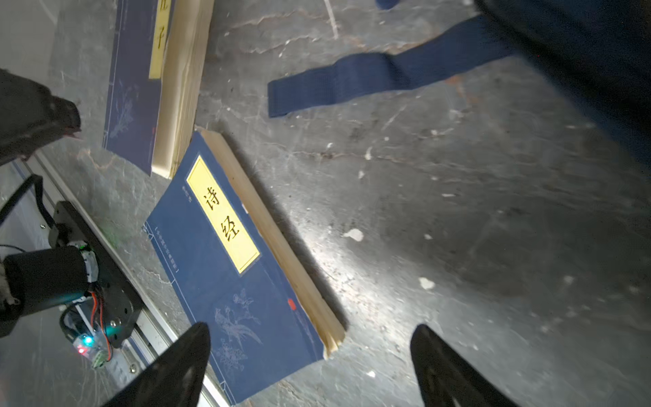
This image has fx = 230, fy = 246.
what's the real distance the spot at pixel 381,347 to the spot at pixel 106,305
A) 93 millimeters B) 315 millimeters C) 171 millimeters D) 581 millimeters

B

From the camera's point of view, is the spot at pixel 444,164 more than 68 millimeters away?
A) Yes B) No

A

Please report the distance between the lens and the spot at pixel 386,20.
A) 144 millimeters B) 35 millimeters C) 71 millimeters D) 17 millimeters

A

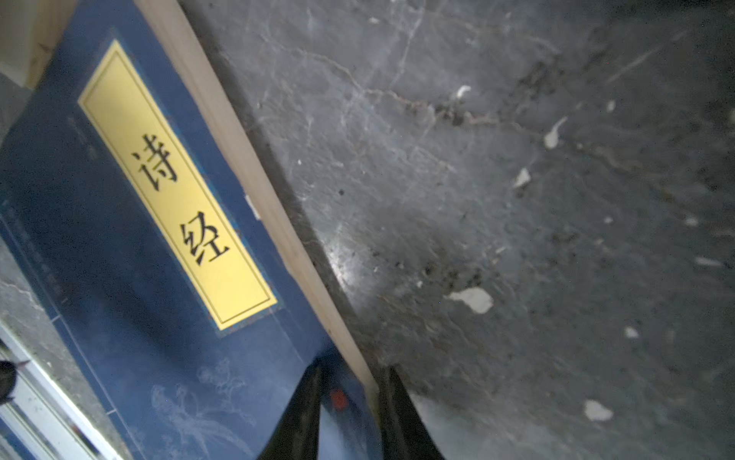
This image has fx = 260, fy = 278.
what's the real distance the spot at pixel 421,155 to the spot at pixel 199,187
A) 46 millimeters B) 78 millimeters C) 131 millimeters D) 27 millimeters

B

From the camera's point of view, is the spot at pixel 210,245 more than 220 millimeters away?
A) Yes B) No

B

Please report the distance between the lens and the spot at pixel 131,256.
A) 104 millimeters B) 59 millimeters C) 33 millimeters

A

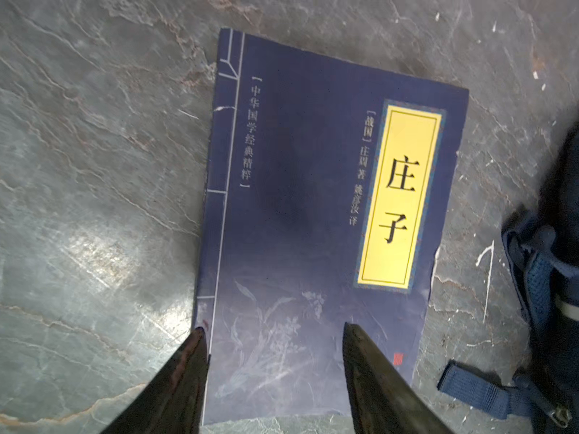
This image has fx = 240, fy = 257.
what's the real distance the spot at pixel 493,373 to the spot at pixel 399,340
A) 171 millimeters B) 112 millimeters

A

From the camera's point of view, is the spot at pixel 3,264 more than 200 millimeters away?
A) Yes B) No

B

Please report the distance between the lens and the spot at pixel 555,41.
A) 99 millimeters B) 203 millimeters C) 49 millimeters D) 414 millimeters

B

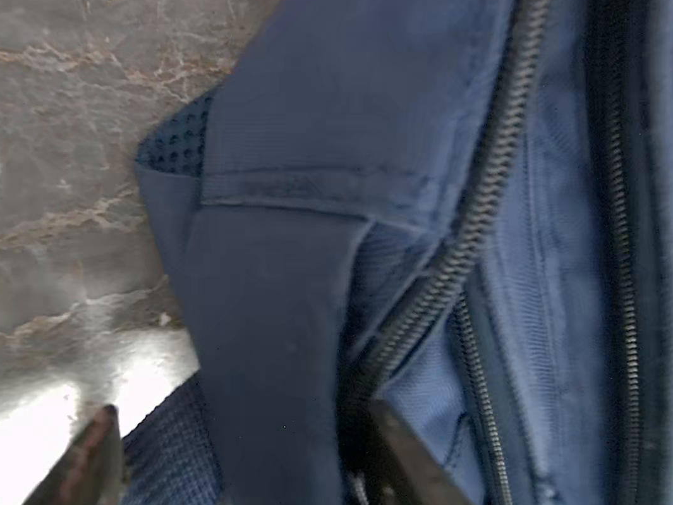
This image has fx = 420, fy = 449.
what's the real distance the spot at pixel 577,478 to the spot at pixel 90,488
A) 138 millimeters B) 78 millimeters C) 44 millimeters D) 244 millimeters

A

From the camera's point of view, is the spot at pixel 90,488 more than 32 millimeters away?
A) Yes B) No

A

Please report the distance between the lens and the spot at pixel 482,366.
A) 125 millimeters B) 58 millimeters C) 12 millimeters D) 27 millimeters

A

